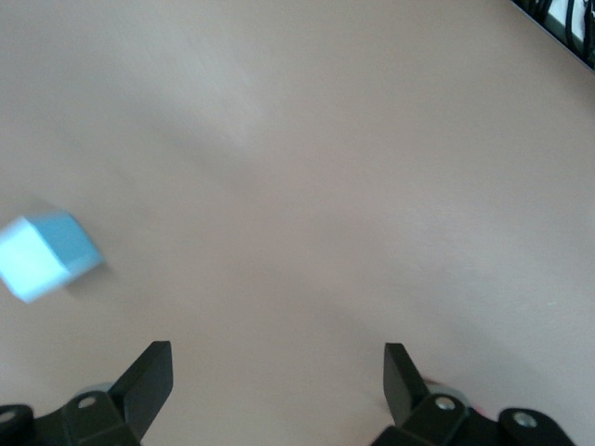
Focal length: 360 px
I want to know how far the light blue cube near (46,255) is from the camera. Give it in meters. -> Close to 0.351 m.
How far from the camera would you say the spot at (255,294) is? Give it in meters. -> About 0.410 m from the camera.
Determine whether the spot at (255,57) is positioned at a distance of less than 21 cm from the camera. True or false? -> false
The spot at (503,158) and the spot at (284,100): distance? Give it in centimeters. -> My estimate is 23.7 cm.
